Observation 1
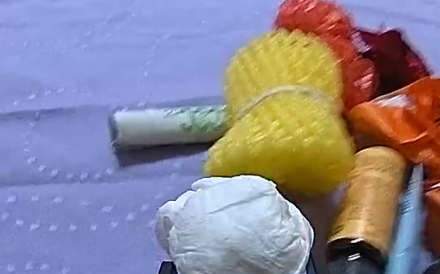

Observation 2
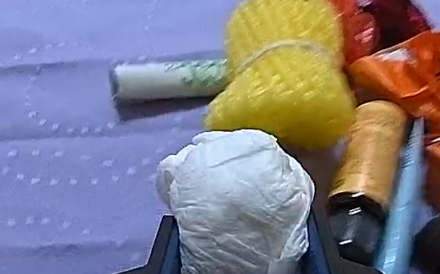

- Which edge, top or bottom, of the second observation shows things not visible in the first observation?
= bottom
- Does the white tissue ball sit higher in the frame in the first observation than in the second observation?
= no
